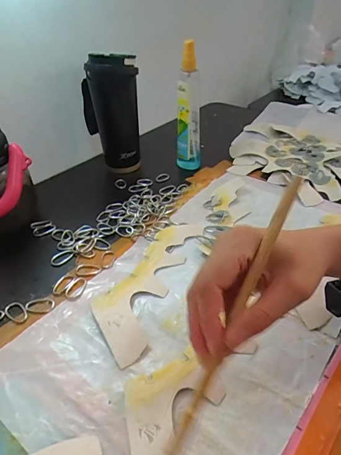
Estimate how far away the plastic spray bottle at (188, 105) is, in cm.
61.0
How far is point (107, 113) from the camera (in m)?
0.588
